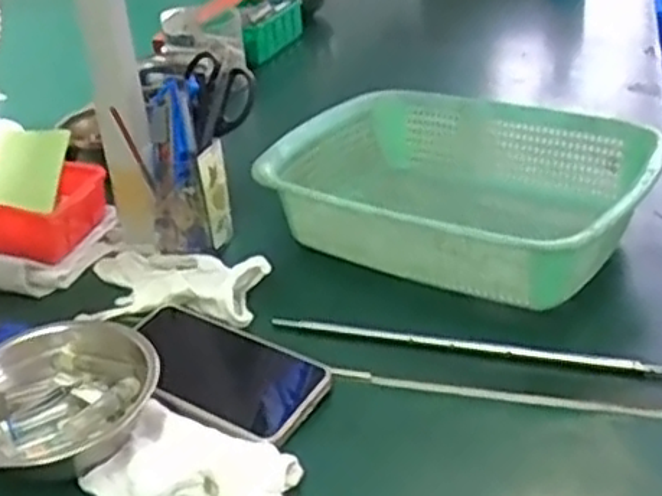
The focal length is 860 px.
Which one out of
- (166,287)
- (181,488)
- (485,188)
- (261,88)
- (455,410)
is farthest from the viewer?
(261,88)

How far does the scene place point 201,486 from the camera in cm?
47.5

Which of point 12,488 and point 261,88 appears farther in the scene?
point 261,88

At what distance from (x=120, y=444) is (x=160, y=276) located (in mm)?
186

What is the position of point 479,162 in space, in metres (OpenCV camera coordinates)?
(0.132, -0.076, 0.763)

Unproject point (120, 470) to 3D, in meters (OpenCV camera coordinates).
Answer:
(-0.124, 0.131, 0.504)

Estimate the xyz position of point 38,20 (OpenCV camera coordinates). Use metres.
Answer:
(-0.355, -0.275, 1.033)

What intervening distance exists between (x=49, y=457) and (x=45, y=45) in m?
0.693

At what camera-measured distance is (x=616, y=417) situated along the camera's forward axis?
531mm

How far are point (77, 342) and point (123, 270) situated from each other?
0.483 ft

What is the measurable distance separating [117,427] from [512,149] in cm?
41.3

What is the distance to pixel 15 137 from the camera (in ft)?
2.514

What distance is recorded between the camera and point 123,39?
65.0cm

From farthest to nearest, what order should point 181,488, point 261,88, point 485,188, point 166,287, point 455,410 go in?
1. point 261,88
2. point 485,188
3. point 166,287
4. point 455,410
5. point 181,488

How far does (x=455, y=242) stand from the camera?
1.960ft

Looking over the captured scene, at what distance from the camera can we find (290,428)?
0.532 metres

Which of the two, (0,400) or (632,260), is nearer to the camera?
(0,400)

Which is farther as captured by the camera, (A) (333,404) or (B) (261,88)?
(B) (261,88)

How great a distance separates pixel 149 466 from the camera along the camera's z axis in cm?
50.3

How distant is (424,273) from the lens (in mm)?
636

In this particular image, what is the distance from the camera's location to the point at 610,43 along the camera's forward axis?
1.224 meters

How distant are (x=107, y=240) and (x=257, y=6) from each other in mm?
500

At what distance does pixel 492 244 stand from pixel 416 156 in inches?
9.02
